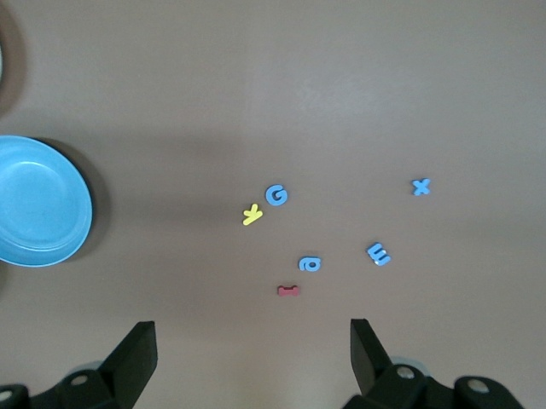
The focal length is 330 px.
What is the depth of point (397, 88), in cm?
46.9
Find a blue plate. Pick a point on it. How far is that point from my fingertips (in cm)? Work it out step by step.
Where the fingertips would meet: at (253, 325), depth: about 16.4 cm
Blue plate: at (46, 209), depth: about 50.1 cm
Ahead = object depth - fingertip depth = 50.1 - 16.4 = 33.7 cm
Right of the fingertips: about -33.9 cm
Down from the fingertips: about -5.5 cm
Total distance = sqrt(ahead^2 + right^2 + down^2) = sqrt(33.7^2 + (-33.9)^2 + (-5.5)^2) = 48.1 cm
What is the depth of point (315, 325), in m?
0.568
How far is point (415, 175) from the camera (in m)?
0.502
